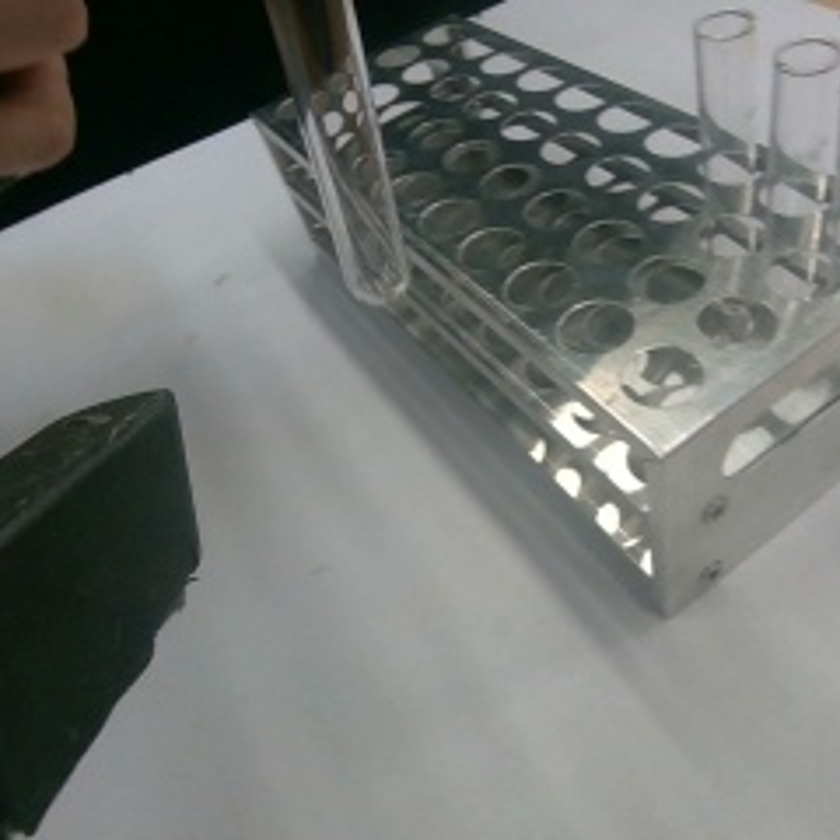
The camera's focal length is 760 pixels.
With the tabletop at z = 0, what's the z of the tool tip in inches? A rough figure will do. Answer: 4 in
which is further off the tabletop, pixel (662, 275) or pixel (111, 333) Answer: pixel (662, 275)
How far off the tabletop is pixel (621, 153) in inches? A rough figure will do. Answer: 3 in
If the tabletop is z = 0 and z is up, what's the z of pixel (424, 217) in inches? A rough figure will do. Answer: 3 in
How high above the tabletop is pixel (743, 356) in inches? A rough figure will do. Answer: 3 in
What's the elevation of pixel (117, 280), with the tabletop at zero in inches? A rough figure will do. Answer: 0 in
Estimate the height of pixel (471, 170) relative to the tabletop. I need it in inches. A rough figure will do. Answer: 3 in
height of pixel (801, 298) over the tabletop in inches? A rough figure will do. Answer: 3 in
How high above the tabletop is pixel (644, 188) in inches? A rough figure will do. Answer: 3 in
